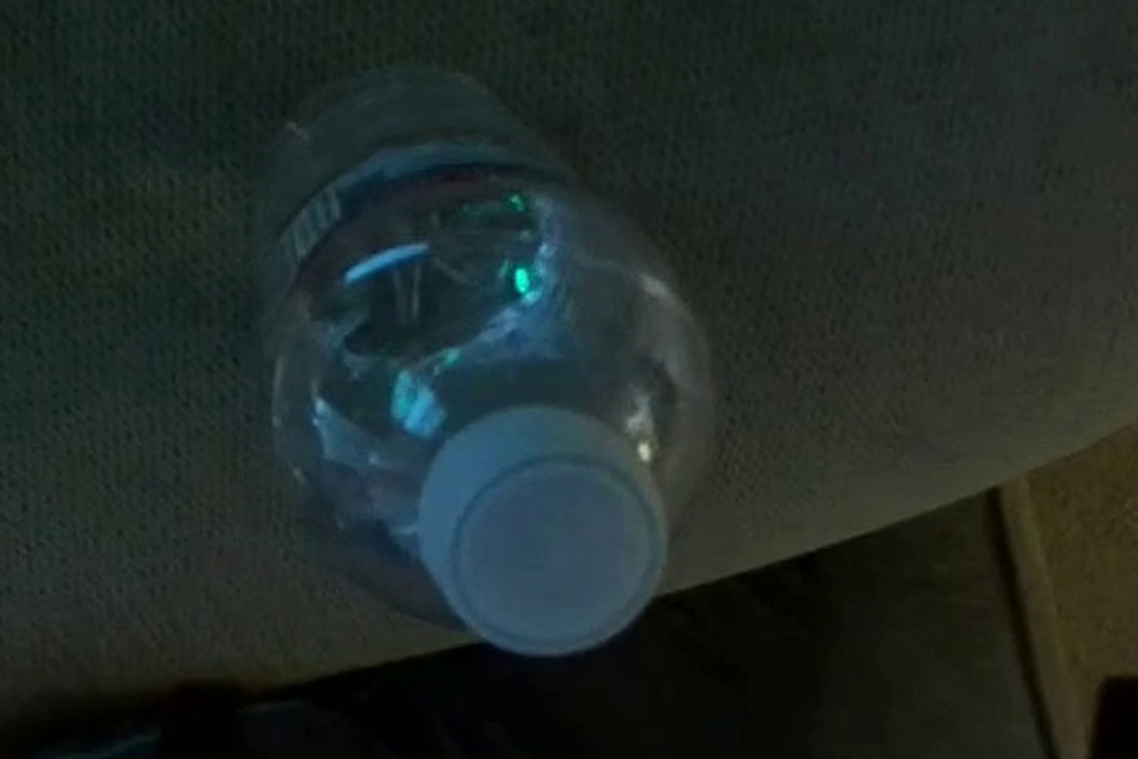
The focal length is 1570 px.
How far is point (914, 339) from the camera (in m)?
0.401
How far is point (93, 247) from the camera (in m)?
0.370
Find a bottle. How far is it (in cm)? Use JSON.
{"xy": [481, 324], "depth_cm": 19.8}
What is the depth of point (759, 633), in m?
0.620
